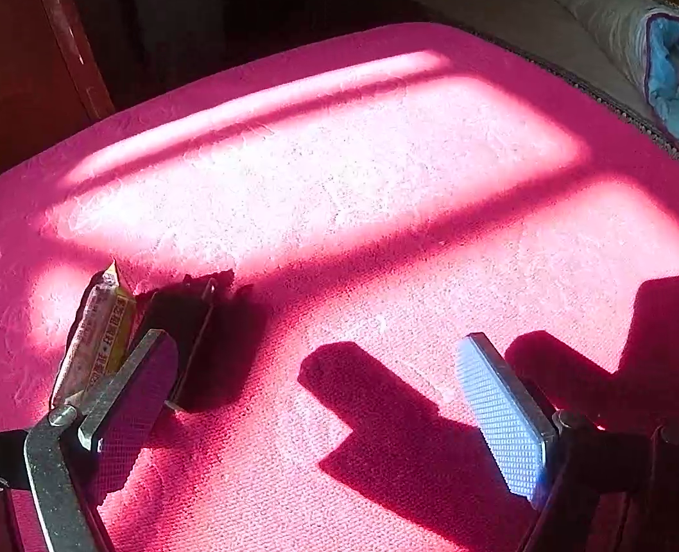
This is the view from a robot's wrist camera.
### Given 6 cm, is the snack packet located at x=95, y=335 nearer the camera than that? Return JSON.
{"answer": false}

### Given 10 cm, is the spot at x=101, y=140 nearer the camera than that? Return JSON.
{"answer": false}

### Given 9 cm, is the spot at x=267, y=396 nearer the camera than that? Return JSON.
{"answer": false}

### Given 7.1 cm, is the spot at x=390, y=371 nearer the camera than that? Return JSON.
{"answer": false}

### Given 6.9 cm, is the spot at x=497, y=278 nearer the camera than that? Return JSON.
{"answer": false}

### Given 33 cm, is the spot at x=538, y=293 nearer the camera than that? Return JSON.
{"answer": true}

